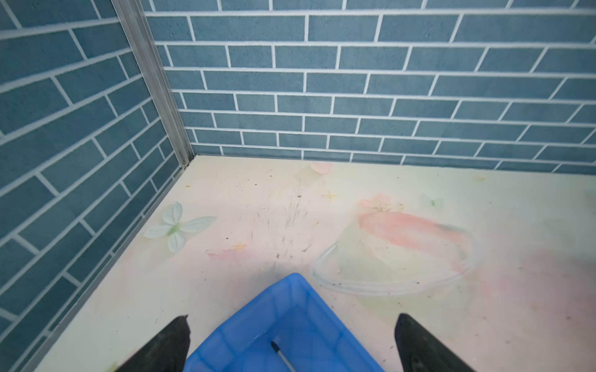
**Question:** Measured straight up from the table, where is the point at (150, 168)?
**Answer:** 20 mm.

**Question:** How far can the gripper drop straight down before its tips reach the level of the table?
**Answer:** 183 mm.

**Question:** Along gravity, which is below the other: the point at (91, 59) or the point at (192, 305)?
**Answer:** The point at (192, 305).

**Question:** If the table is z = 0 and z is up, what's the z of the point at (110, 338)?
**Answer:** 0 mm.

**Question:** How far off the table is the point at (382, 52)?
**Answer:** 207 mm.

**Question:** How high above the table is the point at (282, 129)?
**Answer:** 61 mm.

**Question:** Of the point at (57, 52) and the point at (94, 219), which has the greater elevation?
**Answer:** The point at (57, 52).

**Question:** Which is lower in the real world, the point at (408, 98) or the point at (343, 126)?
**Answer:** The point at (343, 126).

